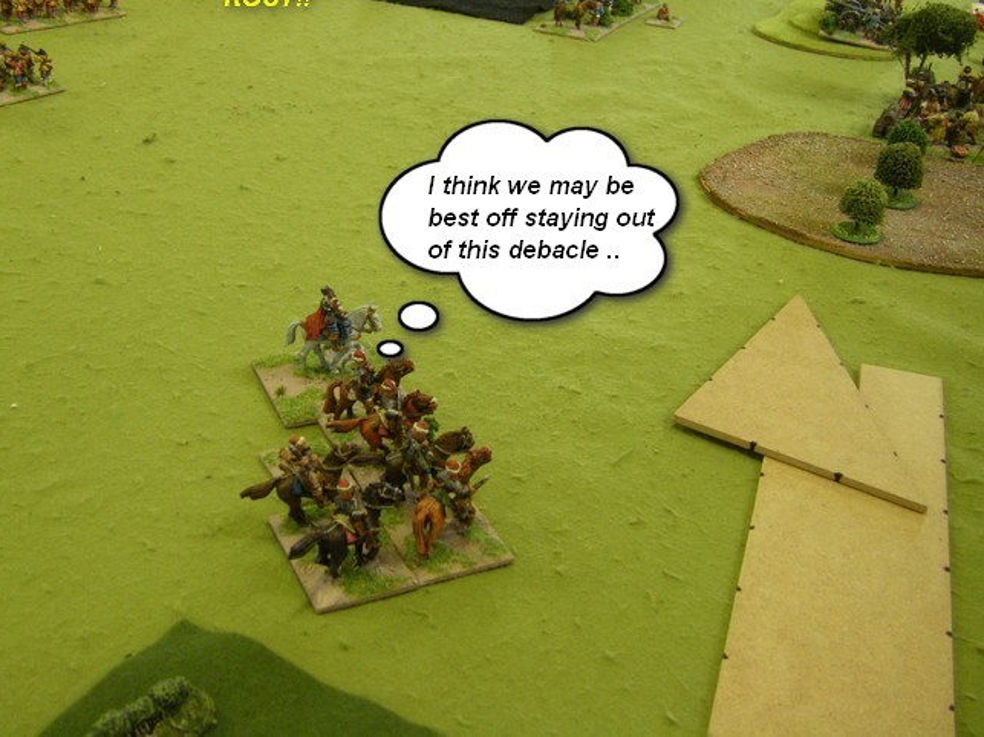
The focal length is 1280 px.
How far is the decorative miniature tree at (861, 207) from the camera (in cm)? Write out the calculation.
Endpoints: (862, 178), (862, 245)
Actual size ≈ 2.7 cm
Apparent size = 245 - 178 = 67 px
Distance = focal length · actual size / apparent size = 1280 · 2.7 / 67 = 51.6 cm
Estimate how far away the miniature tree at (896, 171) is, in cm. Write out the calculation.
Endpoints: (899, 142), (899, 209)
Actual size ≈ 2.9 cm
Apparent size = 209 - 142 = 67 px
Distance = focal length · actual size / apparent size = 1280 · 2.9 / 67 = 55.4 cm
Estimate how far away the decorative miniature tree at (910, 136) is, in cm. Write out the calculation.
Endpoints: (887, 133), (928, 144)
Actual size ≈ 1.9 cm
Apparent size = √((928 - 887)² + (144 - 133)²) = 42 px
Distance = focal length · actual size / apparent size = 1280 · 1.9 / 42 = 57.9 cm
